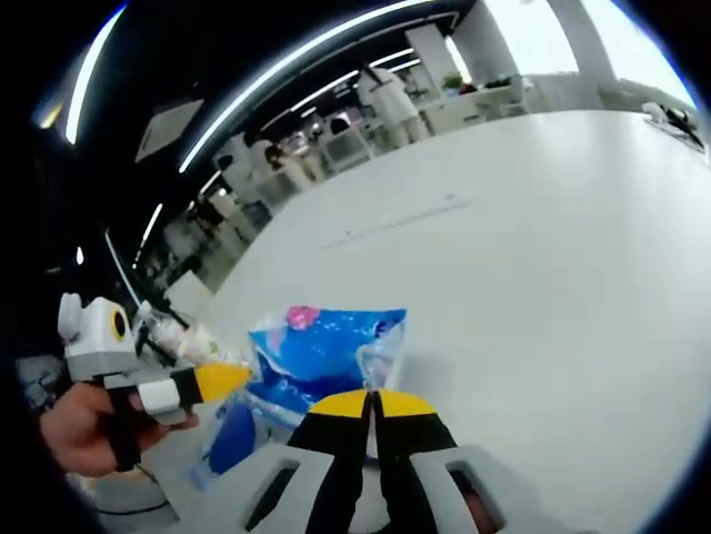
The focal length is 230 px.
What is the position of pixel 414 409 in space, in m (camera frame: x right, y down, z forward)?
(0.019, 0.053, 0.082)

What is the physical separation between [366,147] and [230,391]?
97.70 inches

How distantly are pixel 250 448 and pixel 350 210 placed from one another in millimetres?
502

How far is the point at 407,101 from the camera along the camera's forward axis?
6.441ft

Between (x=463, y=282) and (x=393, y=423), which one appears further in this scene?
(x=463, y=282)

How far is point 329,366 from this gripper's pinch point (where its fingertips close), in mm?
44

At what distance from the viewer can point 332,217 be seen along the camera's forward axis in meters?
0.562

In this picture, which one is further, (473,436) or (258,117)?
(258,117)

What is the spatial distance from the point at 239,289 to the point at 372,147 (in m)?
2.348

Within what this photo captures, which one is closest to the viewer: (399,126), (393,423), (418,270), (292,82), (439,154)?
(393,423)

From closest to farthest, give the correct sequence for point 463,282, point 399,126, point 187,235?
point 463,282 → point 399,126 → point 187,235

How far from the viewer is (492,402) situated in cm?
13.6

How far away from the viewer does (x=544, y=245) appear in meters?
0.203

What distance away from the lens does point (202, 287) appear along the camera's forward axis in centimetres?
165.8

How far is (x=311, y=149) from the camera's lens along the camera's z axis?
3.062 m

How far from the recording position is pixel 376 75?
5.828ft

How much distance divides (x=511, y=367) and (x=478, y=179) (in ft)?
1.140

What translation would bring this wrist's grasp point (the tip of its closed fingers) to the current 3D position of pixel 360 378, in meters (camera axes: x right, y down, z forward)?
(-0.015, 0.003, 0.000)

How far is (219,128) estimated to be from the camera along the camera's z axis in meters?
2.930

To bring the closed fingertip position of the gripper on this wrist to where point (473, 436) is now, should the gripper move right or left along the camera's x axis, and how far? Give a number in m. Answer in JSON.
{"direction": "right", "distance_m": 0.064}

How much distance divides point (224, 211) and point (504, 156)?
4.280 meters

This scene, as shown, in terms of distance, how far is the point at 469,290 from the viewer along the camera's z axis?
21.9cm

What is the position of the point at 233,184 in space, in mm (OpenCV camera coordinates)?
(-1823, -1282, 2681)

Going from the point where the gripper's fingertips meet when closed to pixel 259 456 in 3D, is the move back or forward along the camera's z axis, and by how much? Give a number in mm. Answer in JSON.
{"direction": "back", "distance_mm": 80}

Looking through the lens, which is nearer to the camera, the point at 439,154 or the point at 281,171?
the point at 439,154

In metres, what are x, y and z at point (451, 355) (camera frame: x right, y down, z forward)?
(0.072, 0.066, 0.182)

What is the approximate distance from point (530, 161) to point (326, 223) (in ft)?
1.577
